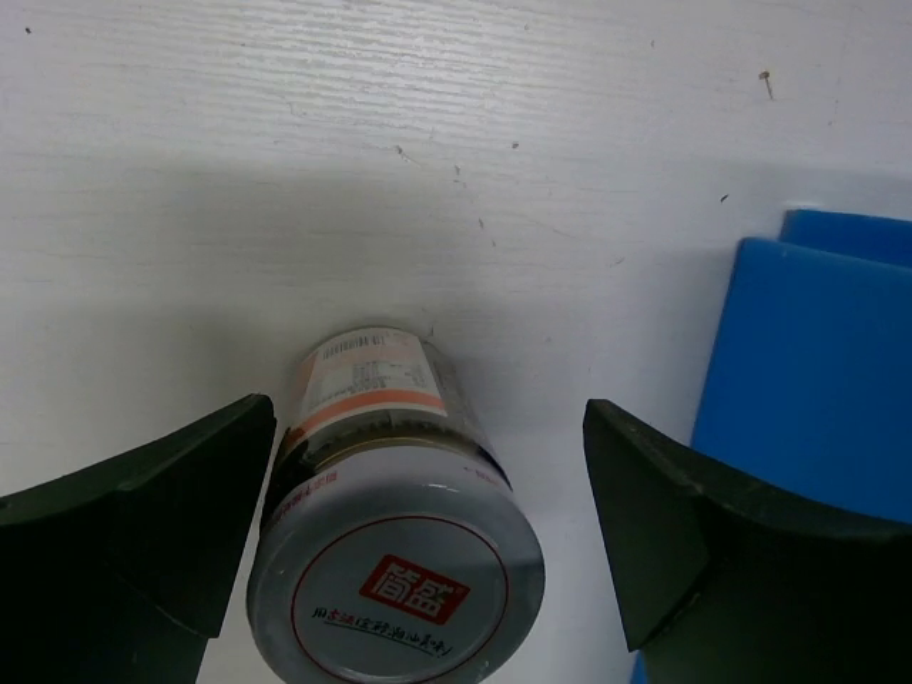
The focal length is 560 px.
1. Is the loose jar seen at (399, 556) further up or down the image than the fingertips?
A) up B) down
B) down
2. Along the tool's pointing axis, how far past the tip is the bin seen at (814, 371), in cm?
2.0 centimetres.
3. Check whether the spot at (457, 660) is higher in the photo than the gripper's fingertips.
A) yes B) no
B) no
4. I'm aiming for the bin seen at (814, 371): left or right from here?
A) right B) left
A) right
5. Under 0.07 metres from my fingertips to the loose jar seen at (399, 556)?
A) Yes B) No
A) Yes
